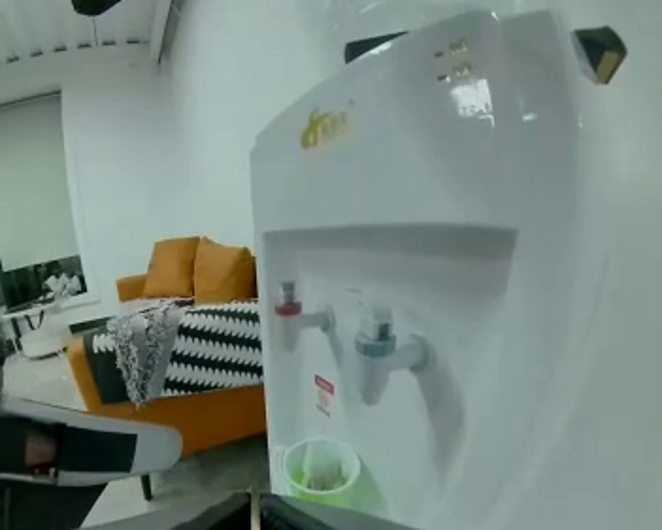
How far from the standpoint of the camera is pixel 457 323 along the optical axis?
0.561 feet

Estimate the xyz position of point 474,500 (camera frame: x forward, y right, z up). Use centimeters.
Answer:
(14.4, 10.6, -14.4)

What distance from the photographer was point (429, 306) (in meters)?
0.19

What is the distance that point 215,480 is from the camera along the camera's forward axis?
26.06 inches

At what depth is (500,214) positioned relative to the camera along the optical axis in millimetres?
124

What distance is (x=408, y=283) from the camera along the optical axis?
0.663 feet

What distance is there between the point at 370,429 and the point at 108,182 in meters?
2.95

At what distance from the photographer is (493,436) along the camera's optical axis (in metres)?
0.14

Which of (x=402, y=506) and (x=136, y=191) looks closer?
(x=402, y=506)

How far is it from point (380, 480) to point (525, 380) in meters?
0.17

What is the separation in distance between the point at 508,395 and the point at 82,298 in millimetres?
3122

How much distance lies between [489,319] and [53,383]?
2183mm

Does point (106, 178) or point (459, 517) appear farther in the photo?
point (106, 178)

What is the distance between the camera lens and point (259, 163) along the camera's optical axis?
0.29 m

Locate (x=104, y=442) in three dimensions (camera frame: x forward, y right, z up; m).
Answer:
(0.081, -0.097, -0.072)

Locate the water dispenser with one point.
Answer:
[415, 206]

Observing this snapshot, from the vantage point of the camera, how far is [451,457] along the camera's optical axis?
165 mm

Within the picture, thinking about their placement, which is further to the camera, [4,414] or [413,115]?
[413,115]
